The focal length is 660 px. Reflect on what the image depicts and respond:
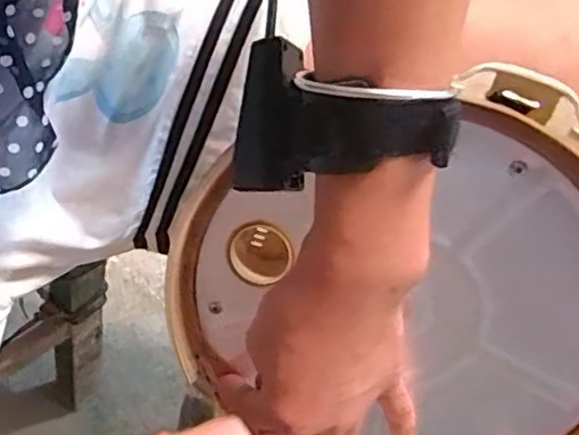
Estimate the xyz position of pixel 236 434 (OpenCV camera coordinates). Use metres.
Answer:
(-0.023, 0.088, 0.268)

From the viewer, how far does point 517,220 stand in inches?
14.20

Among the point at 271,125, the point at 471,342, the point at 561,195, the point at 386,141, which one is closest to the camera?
the point at 386,141

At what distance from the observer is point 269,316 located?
318 millimetres

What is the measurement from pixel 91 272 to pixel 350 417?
268 millimetres

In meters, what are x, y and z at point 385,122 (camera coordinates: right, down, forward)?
(0.033, -0.036, 0.259)

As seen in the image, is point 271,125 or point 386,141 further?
point 271,125

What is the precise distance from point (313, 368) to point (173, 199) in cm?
14.1

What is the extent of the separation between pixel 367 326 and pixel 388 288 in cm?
2.2

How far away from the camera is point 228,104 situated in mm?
365

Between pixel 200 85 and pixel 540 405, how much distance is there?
25.1 cm

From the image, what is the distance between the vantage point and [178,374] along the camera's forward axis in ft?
2.273

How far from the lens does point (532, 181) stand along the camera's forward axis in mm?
352

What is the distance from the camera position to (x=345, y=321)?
295mm

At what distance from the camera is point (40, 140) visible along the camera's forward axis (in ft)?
0.892

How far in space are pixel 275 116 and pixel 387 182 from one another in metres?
0.061

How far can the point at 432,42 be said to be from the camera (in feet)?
0.828

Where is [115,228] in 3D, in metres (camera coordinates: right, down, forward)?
(-0.101, 0.006, 0.365)

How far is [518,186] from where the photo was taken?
0.355 metres

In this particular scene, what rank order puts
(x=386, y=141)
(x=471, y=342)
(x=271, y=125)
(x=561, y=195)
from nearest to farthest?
(x=386, y=141) → (x=271, y=125) → (x=561, y=195) → (x=471, y=342)

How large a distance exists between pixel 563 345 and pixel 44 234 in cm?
27.9

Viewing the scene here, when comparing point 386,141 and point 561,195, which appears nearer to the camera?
point 386,141
